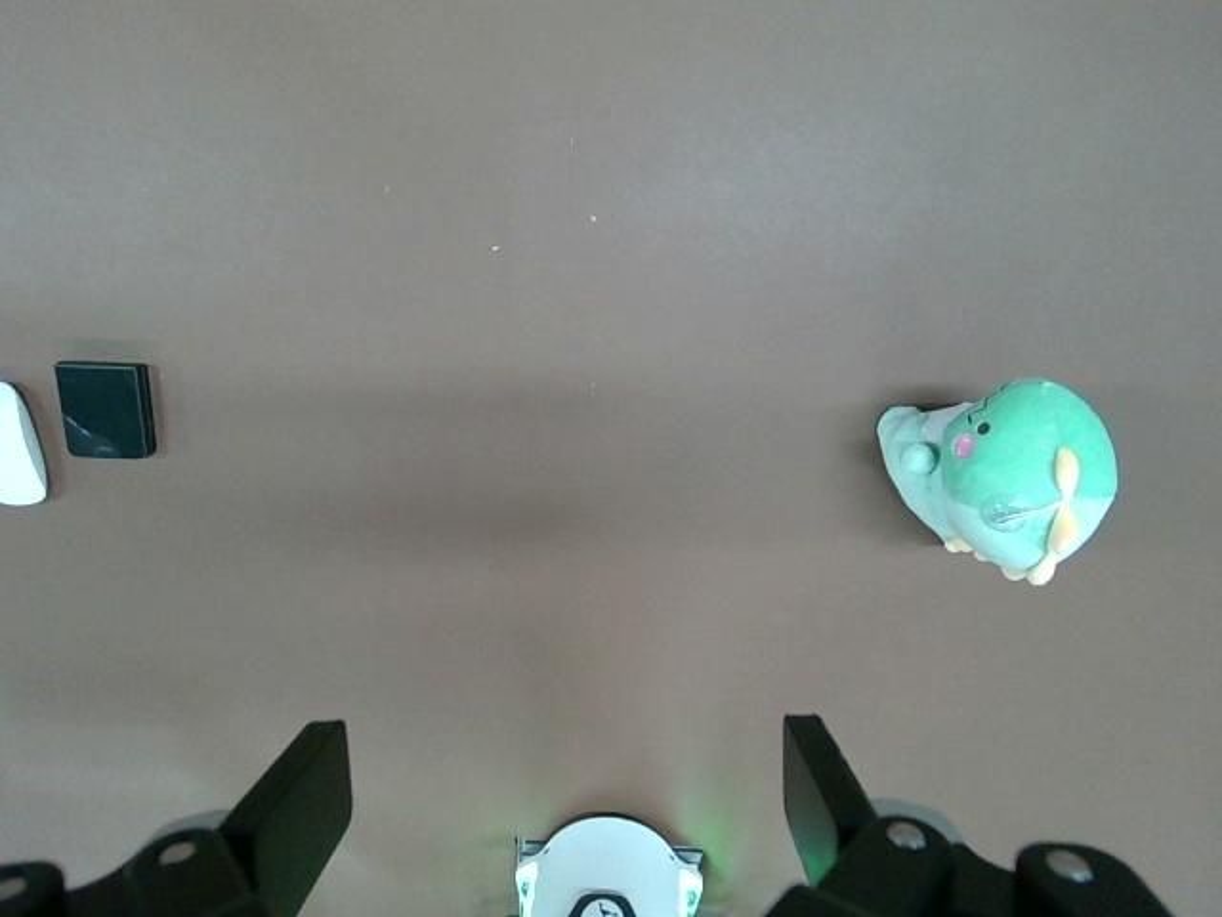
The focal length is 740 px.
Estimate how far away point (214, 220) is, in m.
0.61
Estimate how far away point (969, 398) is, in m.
0.62
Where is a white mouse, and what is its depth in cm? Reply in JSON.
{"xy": [23, 469], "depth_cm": 65.5}
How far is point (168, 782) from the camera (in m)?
0.76
